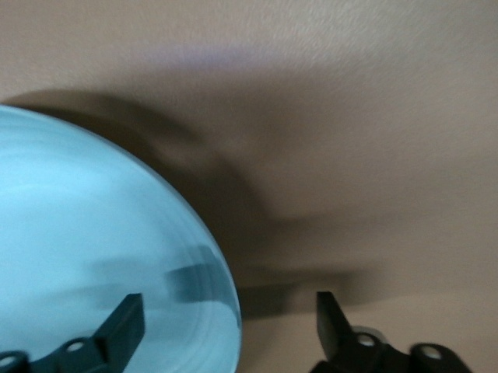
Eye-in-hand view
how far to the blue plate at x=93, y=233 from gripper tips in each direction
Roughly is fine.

Getting the fingertips onto the blue plate at x=93, y=233 requires moving 7cm to the left, 4cm up and 1cm back.

